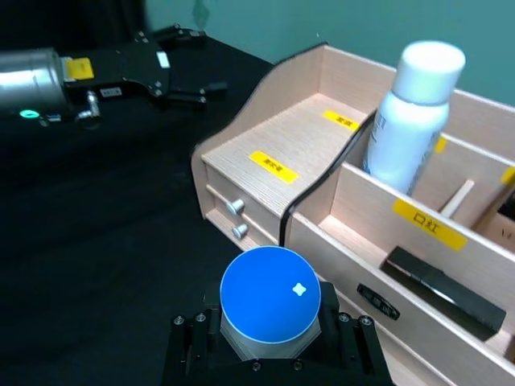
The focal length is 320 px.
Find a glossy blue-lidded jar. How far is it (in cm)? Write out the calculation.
Location: (270, 296)
Endpoints: (220, 304), (320, 301)
Span in the image = √((320 − 220)² + (304 − 301)²) = 100 px
Real span ≈ 4.6 cm
Depth = focal length × real span ÷ span in the image = 320 × 4.6 ÷ 100 = 14.7 cm
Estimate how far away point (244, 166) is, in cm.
28.1
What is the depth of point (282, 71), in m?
0.310
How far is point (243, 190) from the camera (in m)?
0.263
